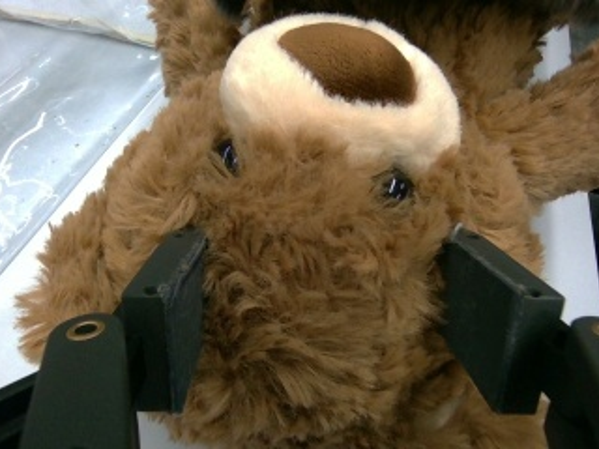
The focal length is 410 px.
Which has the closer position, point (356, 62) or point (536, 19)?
point (356, 62)

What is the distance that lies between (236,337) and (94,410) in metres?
0.040

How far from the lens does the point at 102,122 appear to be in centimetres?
24.9

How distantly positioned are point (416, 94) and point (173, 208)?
6.0cm

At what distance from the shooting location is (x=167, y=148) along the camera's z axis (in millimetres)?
98

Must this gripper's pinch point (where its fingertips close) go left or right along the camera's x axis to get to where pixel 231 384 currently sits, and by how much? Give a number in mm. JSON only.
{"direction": "left", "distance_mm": 20}

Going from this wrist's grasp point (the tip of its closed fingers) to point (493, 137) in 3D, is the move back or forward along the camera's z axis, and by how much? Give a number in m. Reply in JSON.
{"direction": "forward", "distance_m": 0.021}

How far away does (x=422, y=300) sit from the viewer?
0.297 ft

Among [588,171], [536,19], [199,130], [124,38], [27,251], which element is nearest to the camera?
[199,130]

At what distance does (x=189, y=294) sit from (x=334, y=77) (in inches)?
2.16

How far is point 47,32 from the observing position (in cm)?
30.0

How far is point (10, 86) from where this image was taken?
0.874ft

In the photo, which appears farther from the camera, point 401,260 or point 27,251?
point 27,251

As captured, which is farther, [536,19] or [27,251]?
[27,251]

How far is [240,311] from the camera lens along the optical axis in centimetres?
8.6

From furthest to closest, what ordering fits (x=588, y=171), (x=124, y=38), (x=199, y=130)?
1. (x=124, y=38)
2. (x=588, y=171)
3. (x=199, y=130)

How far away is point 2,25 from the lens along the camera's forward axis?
306 millimetres

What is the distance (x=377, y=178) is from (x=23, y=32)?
0.338 meters

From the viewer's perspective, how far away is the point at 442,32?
0.490ft

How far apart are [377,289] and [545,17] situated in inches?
5.52

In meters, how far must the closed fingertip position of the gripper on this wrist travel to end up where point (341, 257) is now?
0.029

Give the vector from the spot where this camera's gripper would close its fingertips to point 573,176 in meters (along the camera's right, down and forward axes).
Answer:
(0.082, -0.023, 0.018)

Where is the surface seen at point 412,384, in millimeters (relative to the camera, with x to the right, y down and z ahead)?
(25, 36, 91)

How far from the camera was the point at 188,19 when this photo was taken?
0.163m

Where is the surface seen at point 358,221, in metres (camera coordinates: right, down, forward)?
(0.012, -0.001, 0.087)

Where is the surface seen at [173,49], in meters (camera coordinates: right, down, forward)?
(-0.052, -0.071, 0.163)

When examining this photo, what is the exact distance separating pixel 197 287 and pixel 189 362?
0.048 ft
